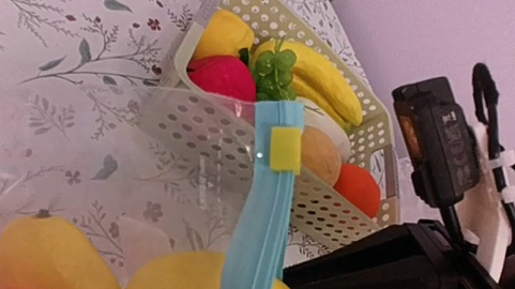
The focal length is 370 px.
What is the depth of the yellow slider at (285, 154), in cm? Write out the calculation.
Real size ≈ 1.2 cm
Edge pixels: (285, 127), (285, 171)
Size in the image = 171 - 127 = 44 px
Distance = focal length × real size / size in the image = 370 × 1.2 / 44 = 10.1 cm
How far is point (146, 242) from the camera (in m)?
0.27
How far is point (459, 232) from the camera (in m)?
0.15
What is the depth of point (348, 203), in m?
0.33
